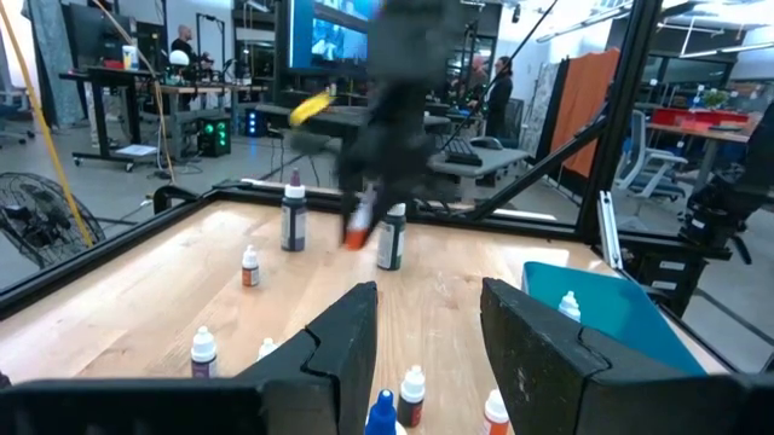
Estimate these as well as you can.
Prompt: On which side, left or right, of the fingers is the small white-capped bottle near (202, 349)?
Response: Left.

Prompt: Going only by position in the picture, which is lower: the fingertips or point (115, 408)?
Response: Point (115, 408).

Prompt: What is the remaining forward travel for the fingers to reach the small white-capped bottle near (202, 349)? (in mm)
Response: Around 156 mm.

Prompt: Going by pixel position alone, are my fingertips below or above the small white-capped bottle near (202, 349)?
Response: Above.

